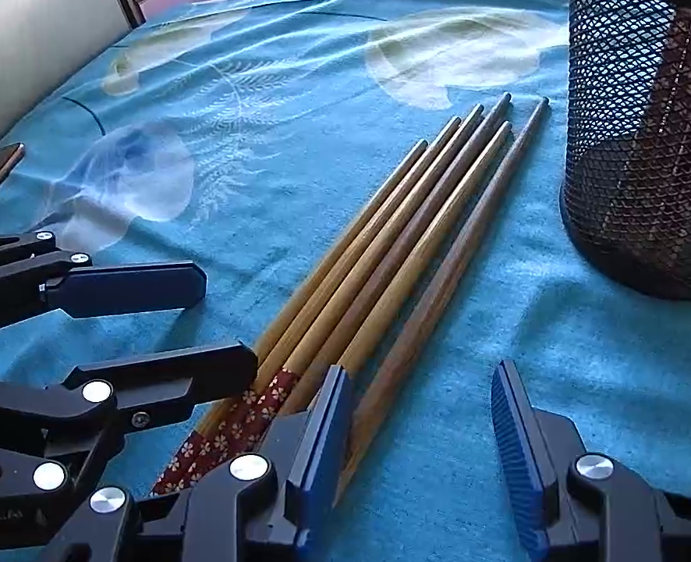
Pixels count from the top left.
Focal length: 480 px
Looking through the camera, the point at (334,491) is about 9 centimetres away.
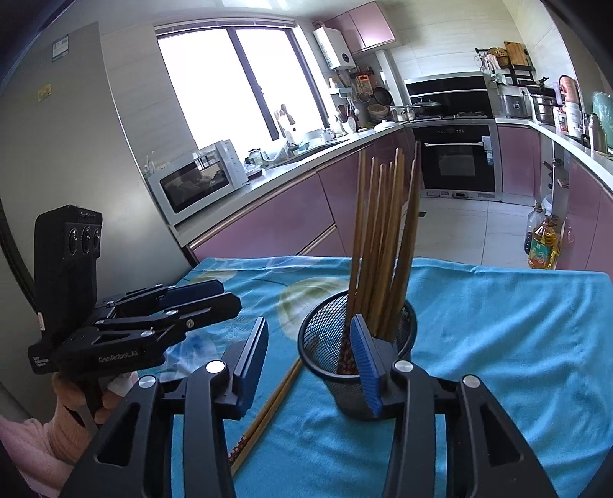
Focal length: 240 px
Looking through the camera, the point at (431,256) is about 143 centimetres away.
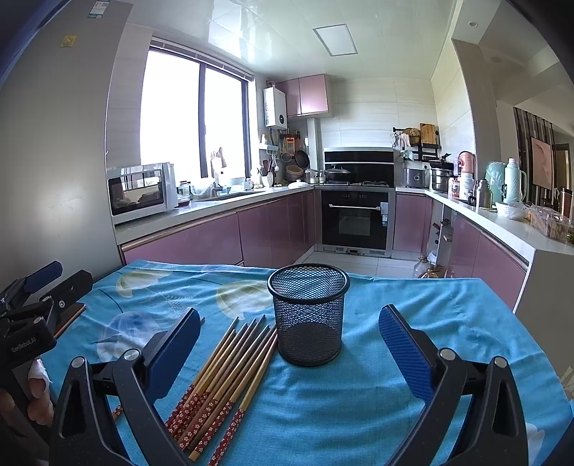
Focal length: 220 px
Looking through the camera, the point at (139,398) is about 4 centimetres away.
